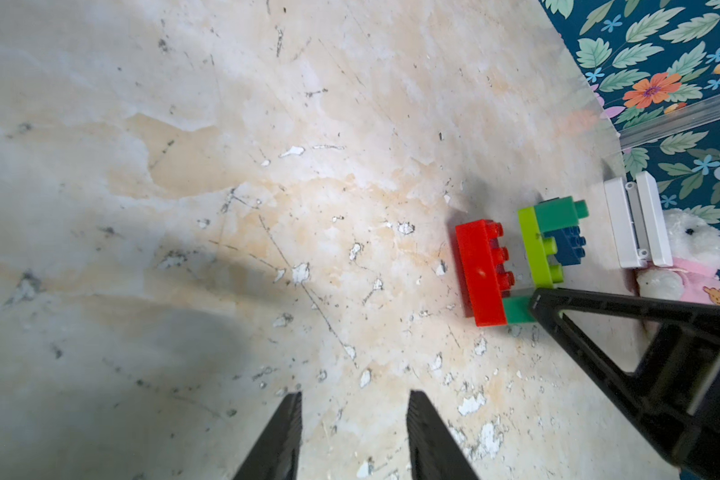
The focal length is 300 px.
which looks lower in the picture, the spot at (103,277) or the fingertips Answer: The fingertips
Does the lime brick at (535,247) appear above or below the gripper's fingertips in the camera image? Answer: Above
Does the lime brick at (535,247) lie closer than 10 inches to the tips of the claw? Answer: Yes
